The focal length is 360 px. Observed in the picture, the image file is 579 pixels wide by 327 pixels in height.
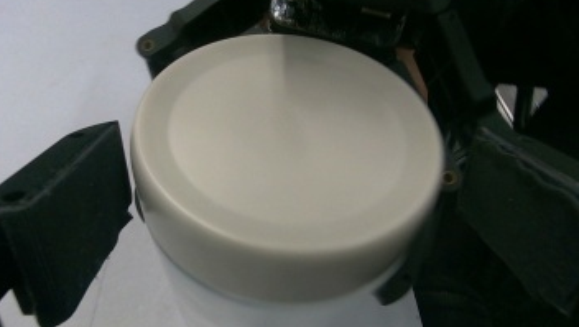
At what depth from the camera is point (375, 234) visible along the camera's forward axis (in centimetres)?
7.5

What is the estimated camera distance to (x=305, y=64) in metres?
0.096

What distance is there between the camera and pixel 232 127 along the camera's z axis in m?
0.081

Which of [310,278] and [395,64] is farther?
[395,64]

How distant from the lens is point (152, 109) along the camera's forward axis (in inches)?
3.20

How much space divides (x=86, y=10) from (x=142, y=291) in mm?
331

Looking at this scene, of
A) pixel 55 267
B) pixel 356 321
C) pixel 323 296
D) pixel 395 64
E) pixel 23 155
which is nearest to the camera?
pixel 55 267

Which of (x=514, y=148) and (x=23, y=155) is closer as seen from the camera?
(x=514, y=148)

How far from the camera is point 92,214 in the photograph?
74 millimetres

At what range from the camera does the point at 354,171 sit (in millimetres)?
77

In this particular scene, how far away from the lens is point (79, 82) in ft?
1.049

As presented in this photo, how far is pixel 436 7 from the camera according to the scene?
0.441 feet

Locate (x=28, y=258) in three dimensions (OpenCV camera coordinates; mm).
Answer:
(-46, 17, 60)

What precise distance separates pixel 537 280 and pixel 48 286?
0.307 ft

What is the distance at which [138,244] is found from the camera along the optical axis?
234 millimetres

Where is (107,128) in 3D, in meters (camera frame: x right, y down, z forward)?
(-0.042, -0.008, 0.080)

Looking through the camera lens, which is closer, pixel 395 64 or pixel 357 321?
pixel 395 64

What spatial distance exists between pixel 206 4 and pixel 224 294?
0.115 meters

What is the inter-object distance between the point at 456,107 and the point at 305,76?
0.227 ft

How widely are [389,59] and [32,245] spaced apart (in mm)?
130

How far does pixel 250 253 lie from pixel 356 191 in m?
0.025

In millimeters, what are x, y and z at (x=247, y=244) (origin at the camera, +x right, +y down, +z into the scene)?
(-8, 15, 65)

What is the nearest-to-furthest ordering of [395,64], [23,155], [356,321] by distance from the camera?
[395,64], [356,321], [23,155]
